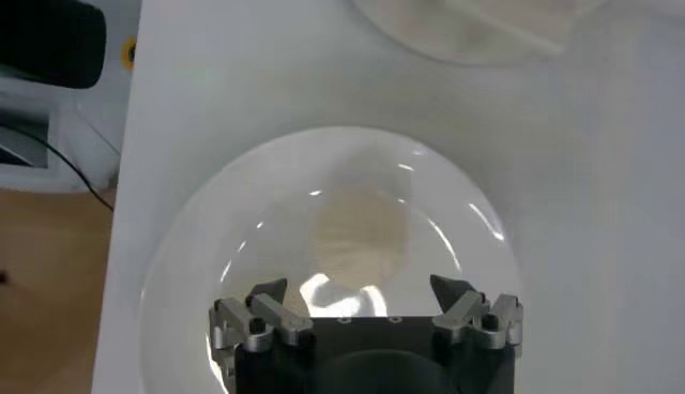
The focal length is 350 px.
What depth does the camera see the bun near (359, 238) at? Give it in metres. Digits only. 0.302
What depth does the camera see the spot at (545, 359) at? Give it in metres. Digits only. 0.345
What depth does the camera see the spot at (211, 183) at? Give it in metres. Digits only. 0.259
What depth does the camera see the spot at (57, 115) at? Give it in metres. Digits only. 0.702
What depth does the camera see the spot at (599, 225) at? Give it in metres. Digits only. 0.359
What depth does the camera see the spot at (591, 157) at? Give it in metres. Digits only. 0.358
